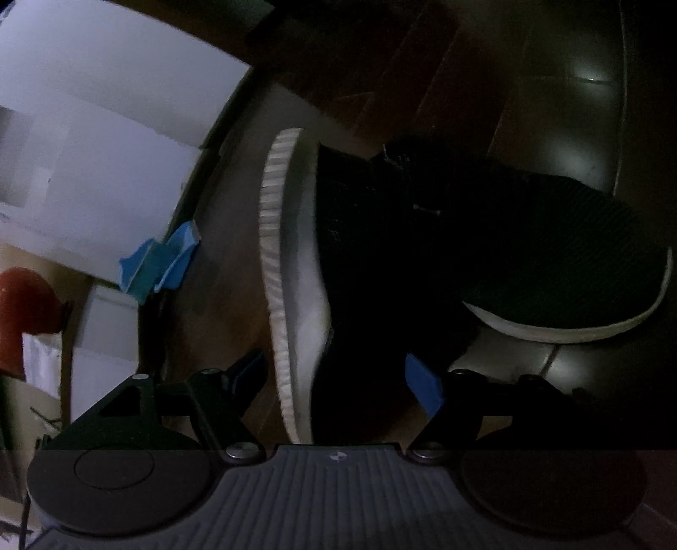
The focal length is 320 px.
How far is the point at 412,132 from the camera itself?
24.5 centimetres

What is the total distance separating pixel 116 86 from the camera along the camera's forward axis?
0.740 meters

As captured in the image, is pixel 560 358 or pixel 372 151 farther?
pixel 372 151

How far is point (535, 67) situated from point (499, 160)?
0.096 metres

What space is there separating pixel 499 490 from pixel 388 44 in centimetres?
45.2

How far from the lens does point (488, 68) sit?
0.637 feet

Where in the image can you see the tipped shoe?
(339, 271)

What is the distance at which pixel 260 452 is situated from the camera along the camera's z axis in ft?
0.195

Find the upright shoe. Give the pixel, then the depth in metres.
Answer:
[563,271], 0.120 metres

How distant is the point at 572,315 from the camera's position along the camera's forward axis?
0.115m

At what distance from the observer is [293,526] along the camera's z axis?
1.56 inches

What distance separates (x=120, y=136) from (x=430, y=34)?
104.9cm

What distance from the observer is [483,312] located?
15.4cm

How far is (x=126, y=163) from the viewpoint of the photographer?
0.853 m

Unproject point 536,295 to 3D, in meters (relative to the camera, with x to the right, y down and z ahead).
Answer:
(0.093, 0.005, 0.129)

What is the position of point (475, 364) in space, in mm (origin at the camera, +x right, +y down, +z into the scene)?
(74, 43, 158)

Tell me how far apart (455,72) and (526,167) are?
135 mm

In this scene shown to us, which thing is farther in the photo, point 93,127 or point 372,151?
point 93,127

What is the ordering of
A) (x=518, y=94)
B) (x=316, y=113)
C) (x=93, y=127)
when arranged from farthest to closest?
1. (x=93, y=127)
2. (x=316, y=113)
3. (x=518, y=94)
